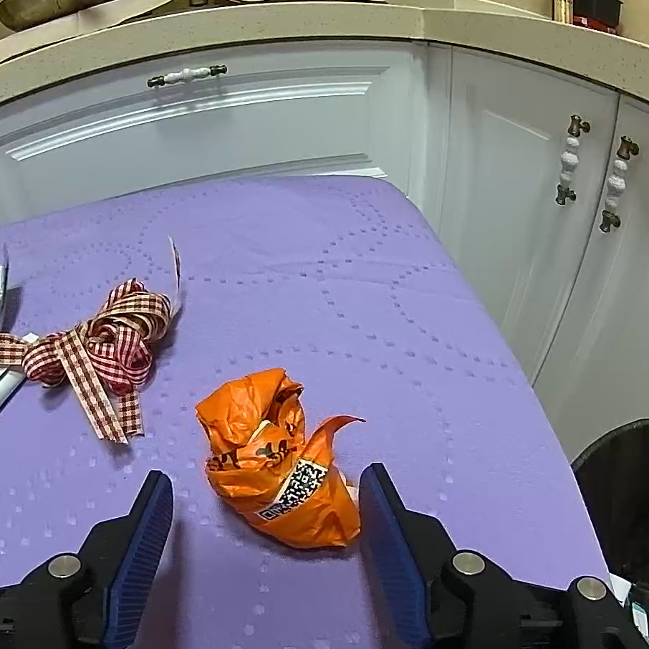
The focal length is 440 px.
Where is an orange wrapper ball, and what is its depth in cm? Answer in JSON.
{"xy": [276, 476], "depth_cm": 10.9}
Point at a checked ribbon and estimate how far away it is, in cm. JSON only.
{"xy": [101, 350], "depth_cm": 17.4}
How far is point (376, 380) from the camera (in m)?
0.18
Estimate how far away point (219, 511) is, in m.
0.14
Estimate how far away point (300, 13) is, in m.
0.50
